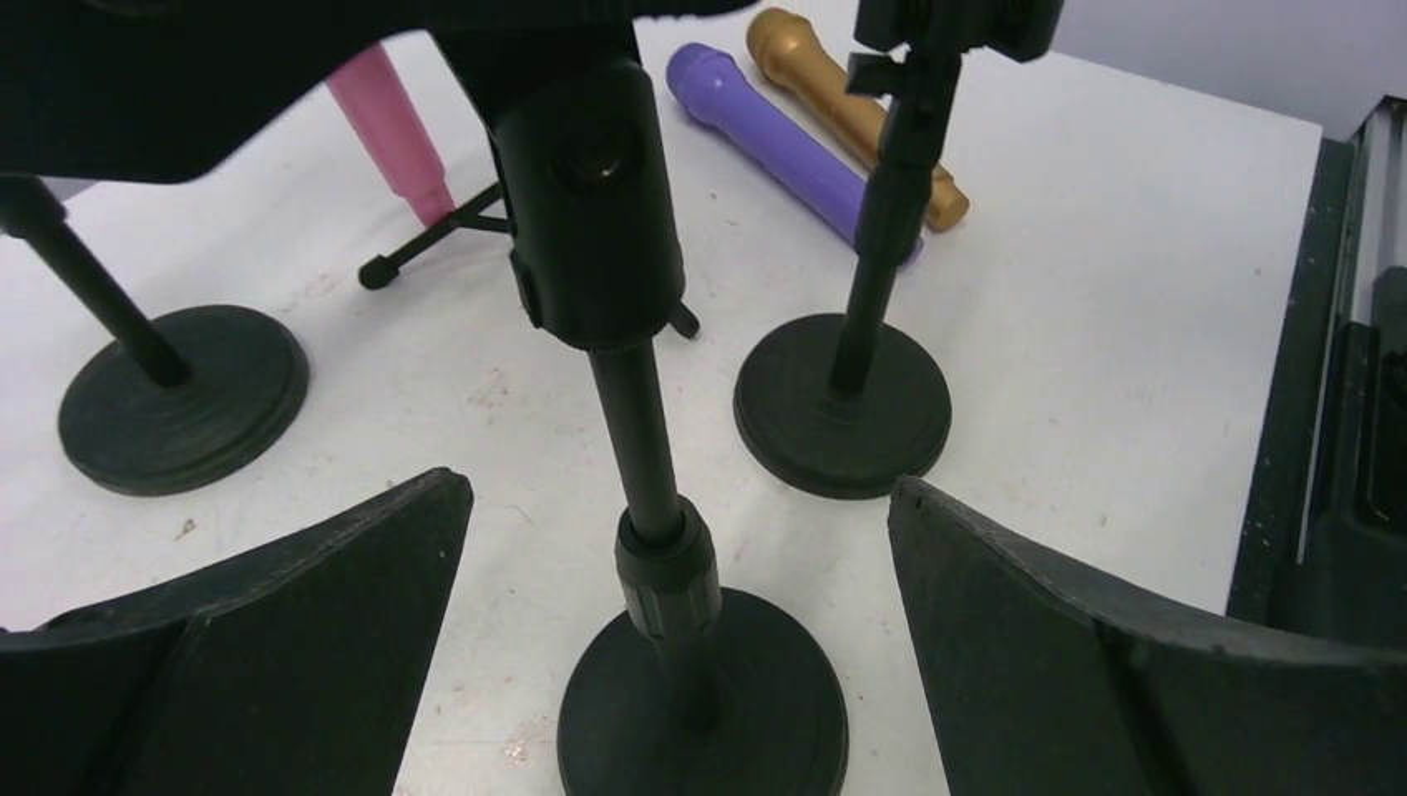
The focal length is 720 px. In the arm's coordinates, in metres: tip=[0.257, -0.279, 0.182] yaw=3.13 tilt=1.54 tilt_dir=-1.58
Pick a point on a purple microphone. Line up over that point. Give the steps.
Purple microphone: at (710, 87)
Spot straight below the gripper: (674, 488)
Offset right in the picture ~ 0.008 m
Offset up in the picture ~ 0.398 m
Picture right, in the arm's axes = (cos(yaw), sin(yaw)) = (cos(3.13), sin(3.13)) = (-1.000, 0.012)
Picture up, in the arm's axes = (-sin(yaw), cos(yaw)) = (-0.012, -1.000)
Move = offset right * picture right + offset up * picture up = 0.008 * (-1.000, 0.012) + 0.398 * (-0.012, -1.000) = (-0.013, -0.398) m
Goal = tip + move = (0.257, -0.279) + (-0.013, -0.398) = (0.244, -0.677) m
Length of the move = sqrt((-0.013)**2 + (-0.398)**2) = 0.398 m
Lined up to begin with (within 0.02 m)? 0.398 >= 0.02, so no
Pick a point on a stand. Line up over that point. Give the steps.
Stand: at (183, 398)
Spot straight below the gripper: (674, 488)
Offset right in the picture ~ -0.253 m
Offset up in the picture ~ 0.137 m
Picture right, in the arm's axes = (cos(yaw), sin(yaw)) = (cos(3.13), sin(3.13)) = (-1.000, 0.012)
Picture up, in the arm's axes = (-sin(yaw), cos(yaw)) = (-0.012, -1.000)
Move = offset right * picture right + offset up * picture up = -0.253 * (-1.000, 0.012) + 0.137 * (-0.012, -1.000) = (0.251, -0.140) m
Goal = tip + move = (0.257, -0.279) + (0.251, -0.140) = (0.508, -0.419) m
Length of the move = sqrt(0.251**2 + (-0.140)**2) = 0.287 m
Lined up to begin with (within 0.02 m)? 0.287 >= 0.02, so no
